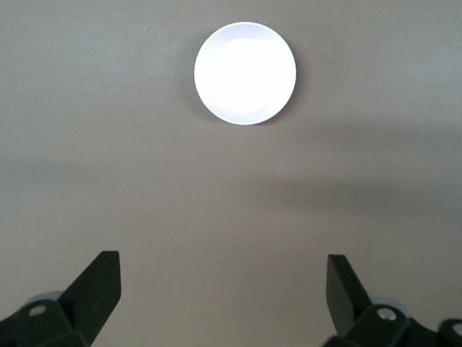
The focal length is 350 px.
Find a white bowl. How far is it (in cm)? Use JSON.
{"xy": [244, 64], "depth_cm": 45.4}
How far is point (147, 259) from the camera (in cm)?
49.5
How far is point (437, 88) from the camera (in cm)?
45.4
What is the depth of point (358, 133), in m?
0.465
